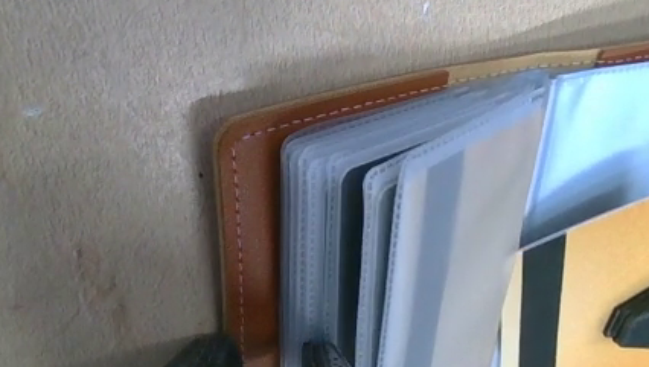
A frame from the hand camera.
Depth estimate for the surface at (399, 110), please. Report lengths in centimetres. Answer in a sentence.
Answer:
The surface at (399, 110) is at a depth of 13.9 centimeters.
From the camera's point of view, is the surface at (66, 43) more than 20 centimeters away?
Answer:
No
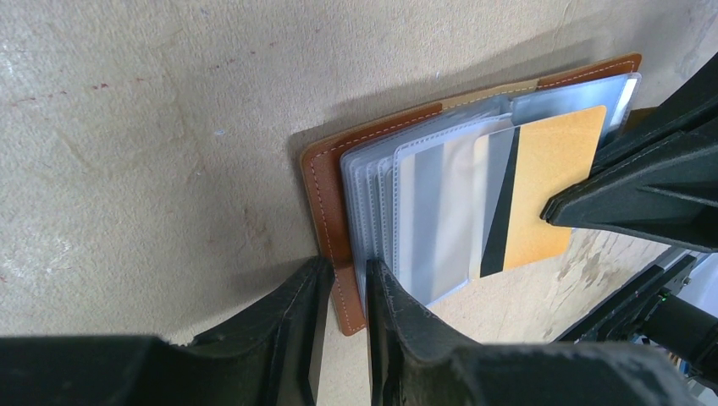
Depth estimate for the surface at (337, 110), please. Report lengths in centimetres. Answer in a sentence.
Answer:
The surface at (337, 110) is at a depth of 12.5 centimeters.
From the camera's point of view, is the surface at (163, 208) more than 20 centimeters away?
Answer:
No
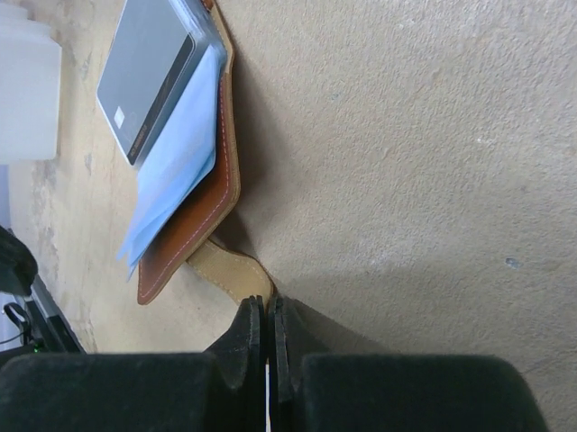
Depth estimate for the surface at (402, 274), please. Report lengths in centimetres. Answer in a sentence.
Answer:
The surface at (402, 274) is at a depth of 11.8 centimeters.
From the camera's point of view, is the surface at (393, 179) more than 30 centimeters away?
Answer:
No
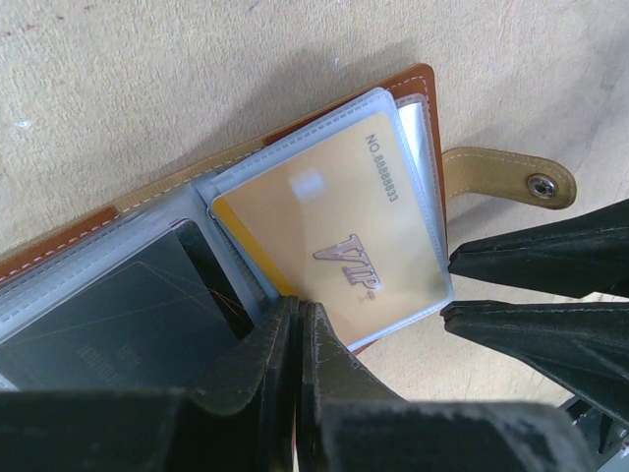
Depth estimate for the surface at (557, 67), please. Report lengths in centimetres. Answer in a sentence.
Answer:
The surface at (557, 67) is at a depth of 17.3 centimeters.
From the camera's point of view, is the surface at (417, 39) more than 20 centimeters away?
Answer:
No
